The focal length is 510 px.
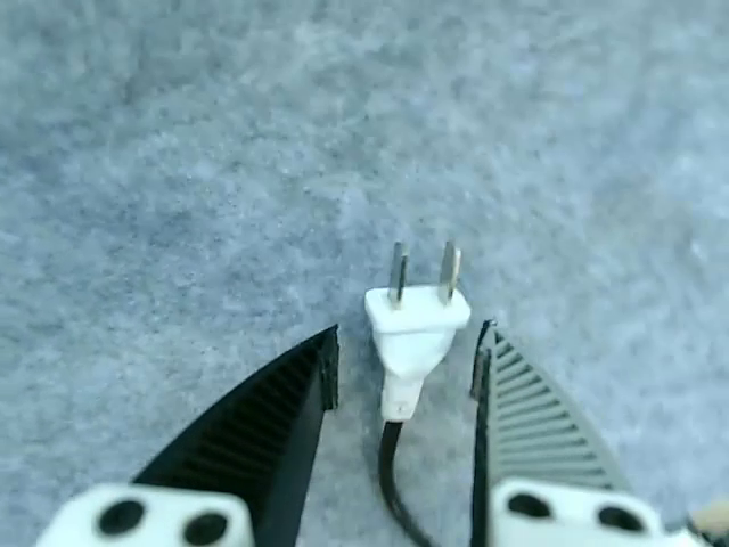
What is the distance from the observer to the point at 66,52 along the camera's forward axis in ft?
0.297

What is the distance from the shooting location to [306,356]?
0.381 feet

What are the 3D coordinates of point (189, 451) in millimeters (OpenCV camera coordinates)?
(-30, 30, 88)

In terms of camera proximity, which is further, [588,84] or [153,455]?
[153,455]

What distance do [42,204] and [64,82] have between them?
1.02 inches

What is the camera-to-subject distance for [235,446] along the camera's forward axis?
0.090 meters

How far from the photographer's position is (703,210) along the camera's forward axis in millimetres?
125

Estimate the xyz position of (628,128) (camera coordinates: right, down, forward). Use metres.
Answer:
(0.056, -0.031, 0.111)

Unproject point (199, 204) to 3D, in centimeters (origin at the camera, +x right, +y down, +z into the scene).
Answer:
(-3.5, -1.5, 10.8)

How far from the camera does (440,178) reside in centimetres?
11.2

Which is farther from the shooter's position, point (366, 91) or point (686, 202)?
point (686, 202)

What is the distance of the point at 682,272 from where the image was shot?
0.135 metres

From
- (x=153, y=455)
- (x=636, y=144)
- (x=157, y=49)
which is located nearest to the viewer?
(x=157, y=49)

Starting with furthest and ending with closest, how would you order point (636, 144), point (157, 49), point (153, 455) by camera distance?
point (153, 455) > point (636, 144) > point (157, 49)

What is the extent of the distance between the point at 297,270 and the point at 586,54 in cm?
7.5

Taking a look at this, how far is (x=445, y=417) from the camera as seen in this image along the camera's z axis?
15.5 cm

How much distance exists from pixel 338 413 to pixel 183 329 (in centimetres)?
5.1

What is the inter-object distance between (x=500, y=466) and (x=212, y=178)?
0.252ft

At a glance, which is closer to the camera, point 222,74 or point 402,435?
point 222,74

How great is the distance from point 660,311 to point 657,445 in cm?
6.2

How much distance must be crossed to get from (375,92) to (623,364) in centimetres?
10.9

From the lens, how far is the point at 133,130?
0.099 m

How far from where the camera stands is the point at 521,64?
10.1 cm
